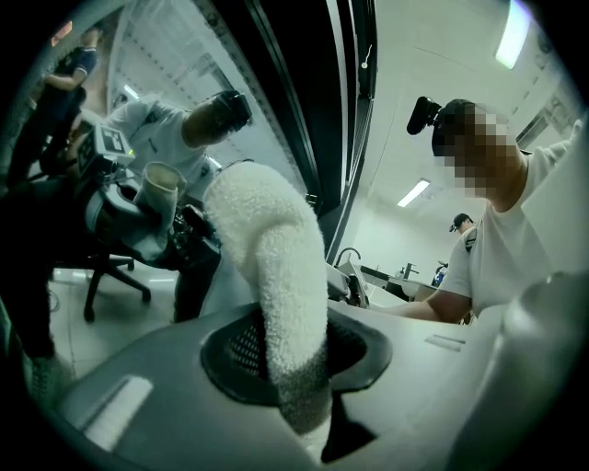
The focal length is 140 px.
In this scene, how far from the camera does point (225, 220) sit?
0.073m

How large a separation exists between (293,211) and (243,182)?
0.032 meters

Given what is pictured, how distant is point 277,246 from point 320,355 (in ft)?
0.222

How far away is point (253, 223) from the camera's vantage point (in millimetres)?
73

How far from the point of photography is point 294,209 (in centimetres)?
7.4

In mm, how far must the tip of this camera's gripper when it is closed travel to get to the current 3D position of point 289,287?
53

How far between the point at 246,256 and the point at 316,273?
0.040 m

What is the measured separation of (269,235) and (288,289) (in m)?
0.028

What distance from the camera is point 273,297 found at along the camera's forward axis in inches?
2.58

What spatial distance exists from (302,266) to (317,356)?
0.178ft

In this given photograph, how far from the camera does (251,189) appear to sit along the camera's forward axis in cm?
7.2

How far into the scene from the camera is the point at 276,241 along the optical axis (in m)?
0.067

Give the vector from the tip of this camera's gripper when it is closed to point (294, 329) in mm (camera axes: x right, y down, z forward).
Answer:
(-8, -5, -49)

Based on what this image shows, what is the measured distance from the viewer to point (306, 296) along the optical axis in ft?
0.219

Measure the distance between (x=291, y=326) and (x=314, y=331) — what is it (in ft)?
0.043

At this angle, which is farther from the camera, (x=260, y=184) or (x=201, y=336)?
(x=260, y=184)

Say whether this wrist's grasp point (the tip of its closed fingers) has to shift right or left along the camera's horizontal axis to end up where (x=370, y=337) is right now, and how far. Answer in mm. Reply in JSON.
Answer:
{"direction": "right", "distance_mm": 23}

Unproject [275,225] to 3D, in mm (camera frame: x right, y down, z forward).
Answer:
(-10, -4, 74)

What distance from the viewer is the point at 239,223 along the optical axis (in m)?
0.073

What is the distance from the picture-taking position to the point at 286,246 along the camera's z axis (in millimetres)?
67

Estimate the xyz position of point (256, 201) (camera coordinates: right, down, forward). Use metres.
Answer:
(-0.021, -0.017, 0.071)

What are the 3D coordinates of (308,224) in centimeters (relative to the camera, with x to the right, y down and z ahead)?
(0.7, -0.5, 7.5)

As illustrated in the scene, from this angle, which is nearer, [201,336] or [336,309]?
[201,336]
